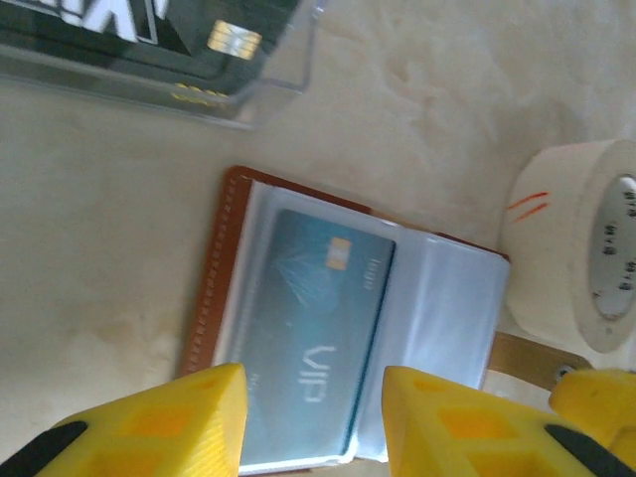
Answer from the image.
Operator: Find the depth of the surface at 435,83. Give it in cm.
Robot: 17.4 centimeters.
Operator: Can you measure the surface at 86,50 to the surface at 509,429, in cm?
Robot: 11.7 centimeters.
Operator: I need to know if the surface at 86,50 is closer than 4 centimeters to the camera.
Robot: No.
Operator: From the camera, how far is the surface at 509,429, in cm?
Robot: 6.4 centimeters.
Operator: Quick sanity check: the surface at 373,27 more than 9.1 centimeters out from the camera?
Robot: Yes.
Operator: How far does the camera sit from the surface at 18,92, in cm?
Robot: 9.6 centimeters.
